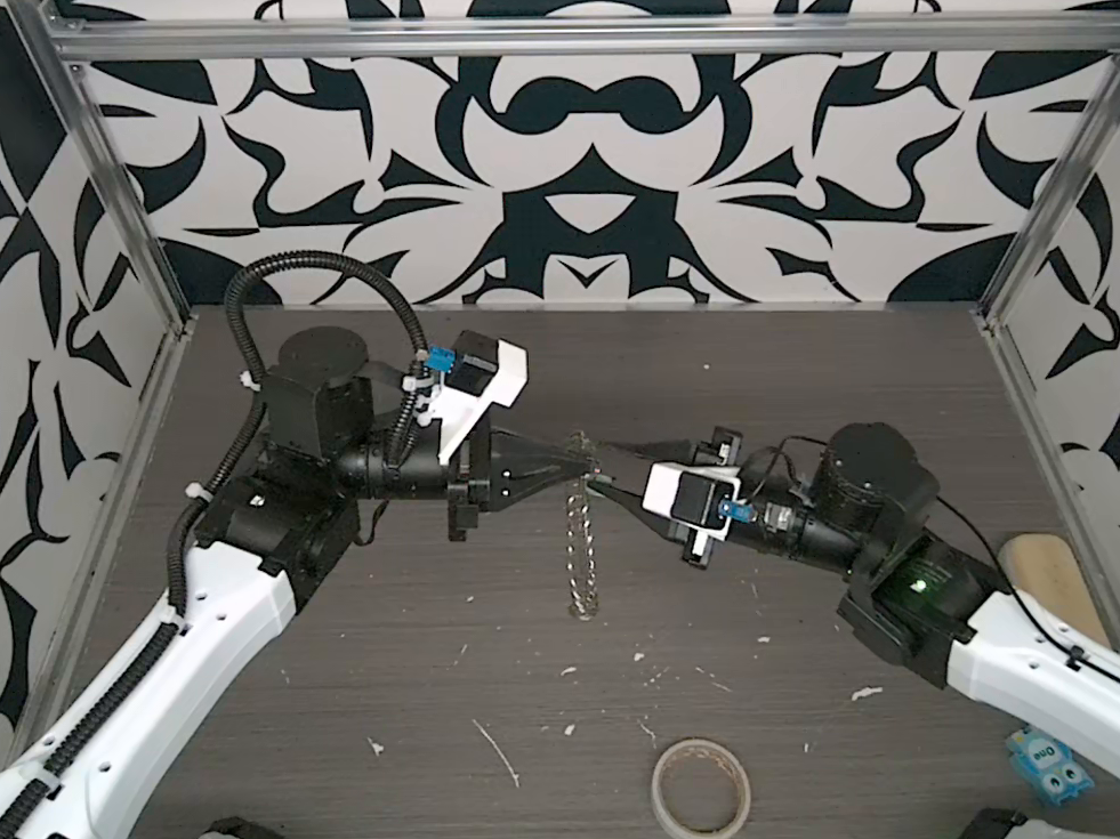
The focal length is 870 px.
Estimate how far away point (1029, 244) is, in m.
1.162
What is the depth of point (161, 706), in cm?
45.3
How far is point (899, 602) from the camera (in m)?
0.555
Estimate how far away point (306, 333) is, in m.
0.571
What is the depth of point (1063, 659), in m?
0.503
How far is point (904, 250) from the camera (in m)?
1.202
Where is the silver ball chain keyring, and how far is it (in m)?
(582, 580), 0.655 m
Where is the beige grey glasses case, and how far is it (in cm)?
(1039, 565), 93.5 cm
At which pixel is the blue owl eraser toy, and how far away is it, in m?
(1058, 776), 0.823 m
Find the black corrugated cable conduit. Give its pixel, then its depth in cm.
(150, 653), 46.3 cm
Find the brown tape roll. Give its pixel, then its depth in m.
(670, 825), 0.792 m
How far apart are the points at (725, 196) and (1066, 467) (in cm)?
56.6
